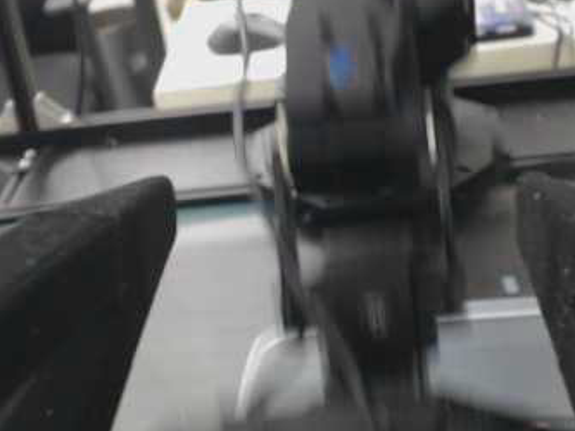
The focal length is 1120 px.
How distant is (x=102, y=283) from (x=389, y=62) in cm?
26.5

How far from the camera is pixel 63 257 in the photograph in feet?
0.40

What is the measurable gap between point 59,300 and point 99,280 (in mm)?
18

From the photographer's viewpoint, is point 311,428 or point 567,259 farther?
point 311,428

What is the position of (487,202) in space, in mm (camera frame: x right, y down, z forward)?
(131, -8, 731)

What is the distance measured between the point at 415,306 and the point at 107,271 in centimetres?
25.5

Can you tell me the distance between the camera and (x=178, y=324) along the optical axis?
25.95 inches

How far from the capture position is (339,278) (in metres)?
0.39

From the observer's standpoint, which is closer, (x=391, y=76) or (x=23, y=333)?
(x=23, y=333)

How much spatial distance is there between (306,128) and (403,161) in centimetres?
3.7

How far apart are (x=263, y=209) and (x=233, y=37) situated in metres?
0.49

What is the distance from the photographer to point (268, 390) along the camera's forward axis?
55.7cm

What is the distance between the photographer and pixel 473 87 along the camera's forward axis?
0.87m

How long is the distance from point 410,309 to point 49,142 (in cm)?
57.6

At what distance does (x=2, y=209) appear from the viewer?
2.777 ft

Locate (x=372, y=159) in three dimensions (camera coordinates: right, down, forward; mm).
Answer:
(30, -20, 399)

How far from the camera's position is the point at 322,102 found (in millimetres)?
394

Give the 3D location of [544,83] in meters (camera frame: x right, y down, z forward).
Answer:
(0.200, -0.102, 0.862)

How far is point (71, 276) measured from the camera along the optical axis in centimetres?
12.7

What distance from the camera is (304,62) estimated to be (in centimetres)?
39.8

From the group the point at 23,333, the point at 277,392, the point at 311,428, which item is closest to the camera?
the point at 23,333

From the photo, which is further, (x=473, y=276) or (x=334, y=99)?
(x=473, y=276)

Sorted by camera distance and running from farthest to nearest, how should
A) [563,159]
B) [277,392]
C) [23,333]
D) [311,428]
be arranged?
[563,159] > [277,392] > [311,428] > [23,333]
